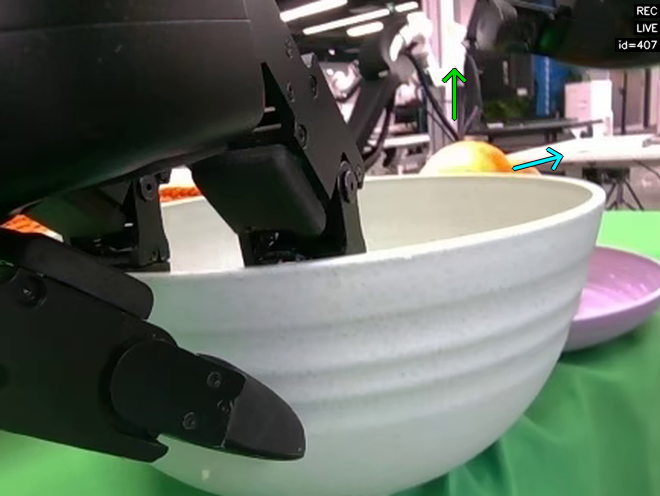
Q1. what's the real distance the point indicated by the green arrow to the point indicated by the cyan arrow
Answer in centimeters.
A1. 129.6 cm

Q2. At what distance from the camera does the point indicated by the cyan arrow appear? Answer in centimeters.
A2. 161.2 cm

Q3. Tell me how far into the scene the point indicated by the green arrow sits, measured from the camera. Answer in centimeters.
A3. 278.2 cm

